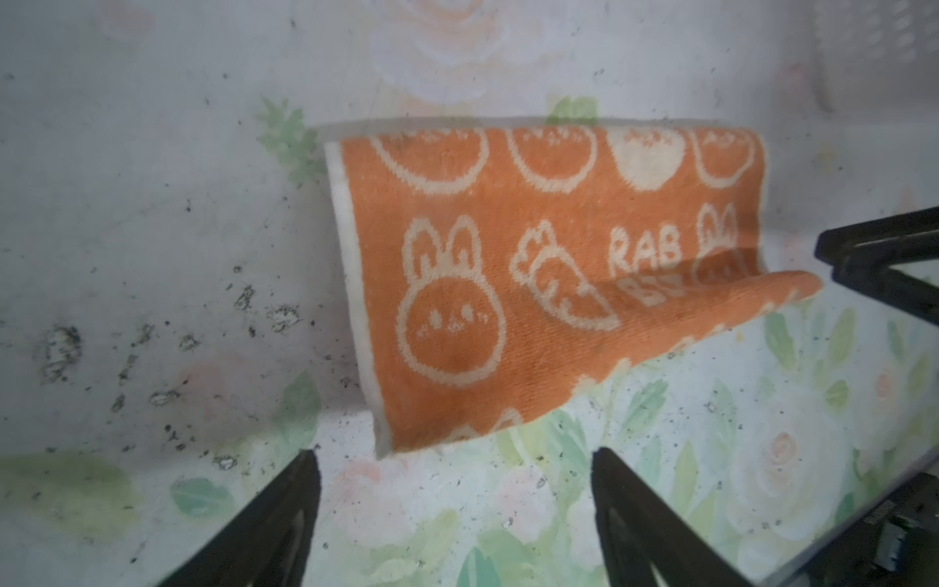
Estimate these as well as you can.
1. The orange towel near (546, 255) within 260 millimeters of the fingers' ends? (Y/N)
Y
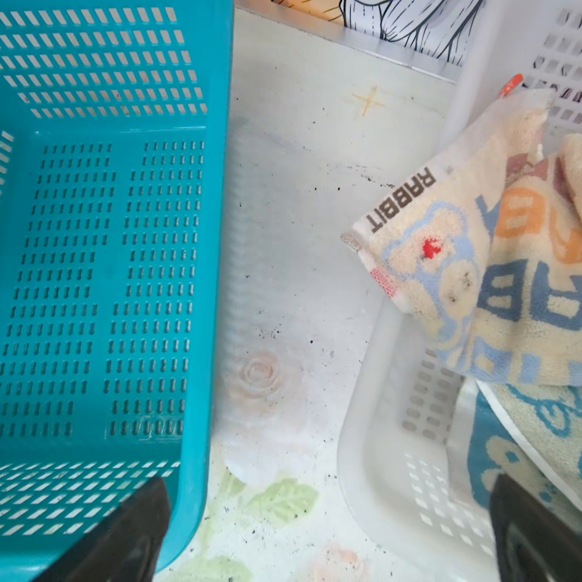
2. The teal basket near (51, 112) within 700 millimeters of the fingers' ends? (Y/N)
Y
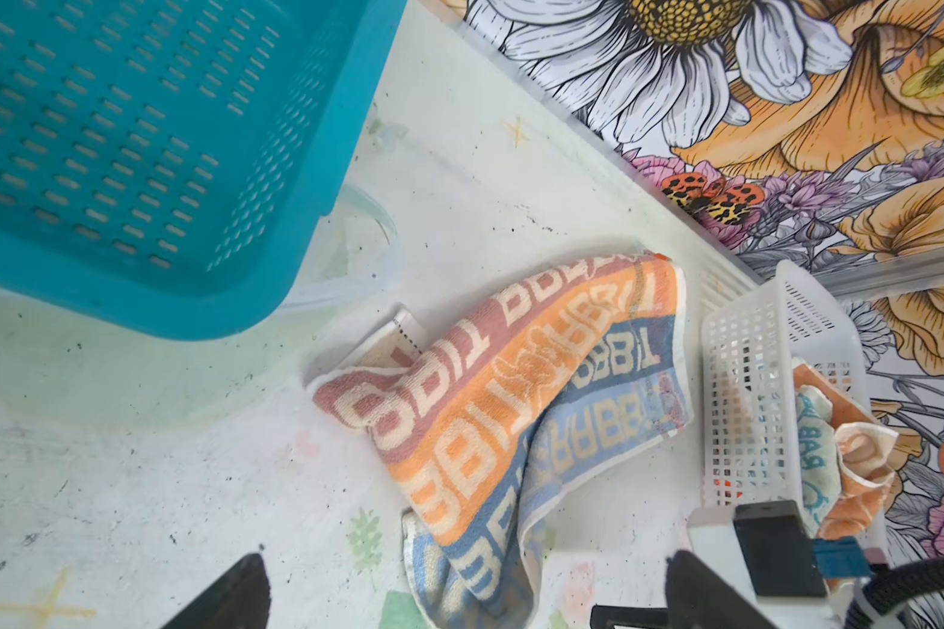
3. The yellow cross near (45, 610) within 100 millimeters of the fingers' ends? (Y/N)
N
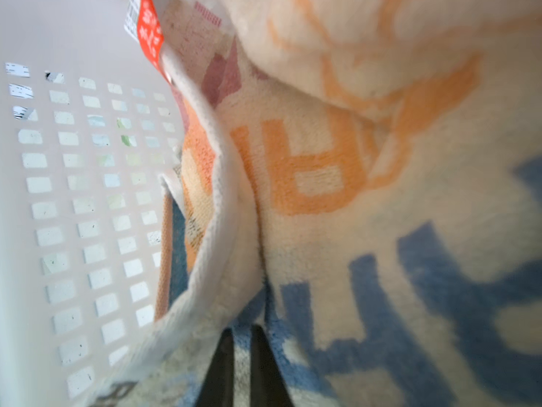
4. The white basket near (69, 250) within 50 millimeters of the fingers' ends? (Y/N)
N
